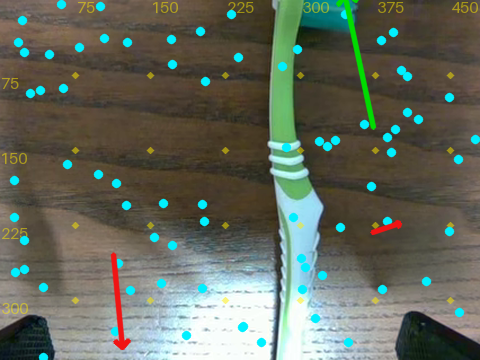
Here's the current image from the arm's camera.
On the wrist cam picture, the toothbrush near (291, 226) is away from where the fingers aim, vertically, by 0.9 in up.
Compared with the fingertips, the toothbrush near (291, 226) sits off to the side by 0.8 in to the right.
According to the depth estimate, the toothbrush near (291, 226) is 3.8 in from the camera.
